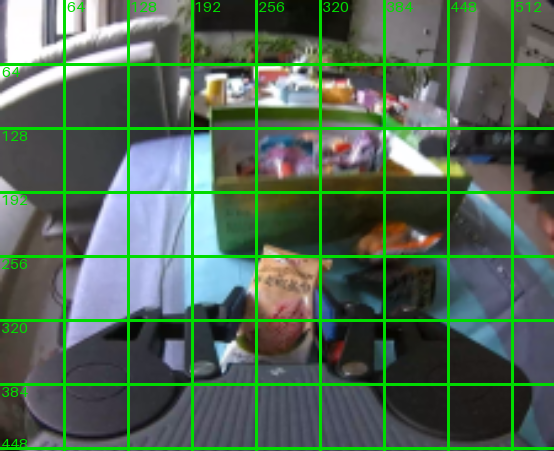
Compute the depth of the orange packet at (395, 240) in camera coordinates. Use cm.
18.4 cm.

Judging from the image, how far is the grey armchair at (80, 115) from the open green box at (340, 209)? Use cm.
54.6 cm.

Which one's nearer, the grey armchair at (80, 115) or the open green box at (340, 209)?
The open green box.

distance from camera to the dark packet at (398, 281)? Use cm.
16.5 cm.

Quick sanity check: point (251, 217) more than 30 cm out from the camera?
No.

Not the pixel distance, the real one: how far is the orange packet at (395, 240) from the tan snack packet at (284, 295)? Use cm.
9.9 cm.

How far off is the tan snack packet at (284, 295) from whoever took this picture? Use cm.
14.5 cm.

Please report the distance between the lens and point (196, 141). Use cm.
38.5 cm.

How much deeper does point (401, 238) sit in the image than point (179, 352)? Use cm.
3.8 cm.

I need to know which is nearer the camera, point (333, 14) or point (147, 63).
Point (147, 63).

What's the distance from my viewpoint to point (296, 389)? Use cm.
5.3 cm.

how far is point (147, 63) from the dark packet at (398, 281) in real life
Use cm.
50.3 cm.

